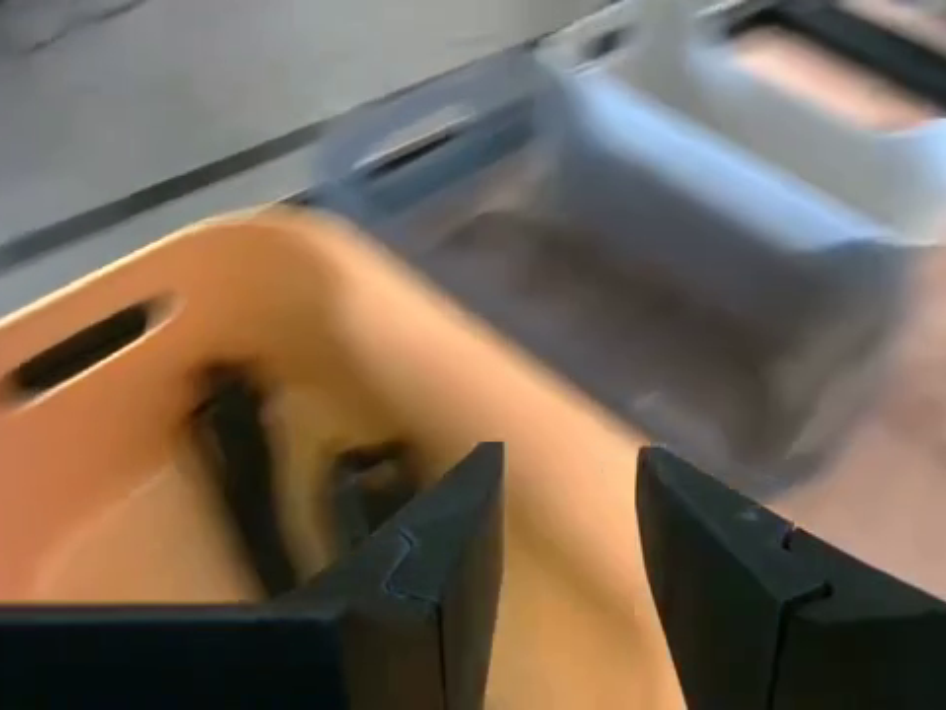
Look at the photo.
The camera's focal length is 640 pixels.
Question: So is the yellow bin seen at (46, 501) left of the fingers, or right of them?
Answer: Left!

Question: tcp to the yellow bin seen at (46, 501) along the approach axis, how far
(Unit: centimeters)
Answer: 6.9 cm or so.

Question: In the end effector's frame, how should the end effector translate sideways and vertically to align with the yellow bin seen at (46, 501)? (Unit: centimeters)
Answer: Go 15.2 cm left and 5.0 cm down.

